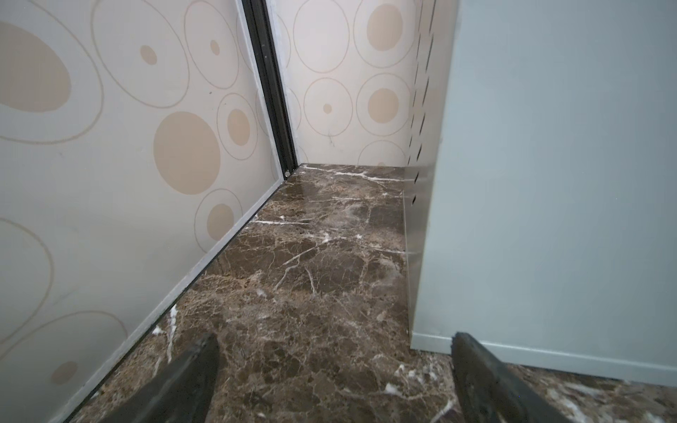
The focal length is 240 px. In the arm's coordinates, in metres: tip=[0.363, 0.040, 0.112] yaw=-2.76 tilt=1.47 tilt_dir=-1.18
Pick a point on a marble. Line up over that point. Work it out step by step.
Marble: at (299, 297)
Going straight down, the gripper lands: below the image
Error right in the image ≈ -0.044 m
Error up in the image ≈ 0.108 m
Image right, in the arm's axes = (cos(yaw), sin(yaw)) = (cos(-2.76), sin(-2.76)) = (-0.928, -0.372)
Image up, in the arm's axes = (-sin(yaw), cos(yaw)) = (0.372, -0.928)
Move = error right · image right + error up · image up = -0.044 · (-0.928, -0.372) + 0.108 · (0.372, -0.928) = (0.081, -0.084) m
Target = tip + move = (0.363, 0.040) + (0.081, -0.084) = (0.444, -0.044) m
Length of the move = √(0.081² + (-0.084)²) = 0.117 m
Already lined up (within 0.02 m)? 0.117 ≥ 0.02, so no
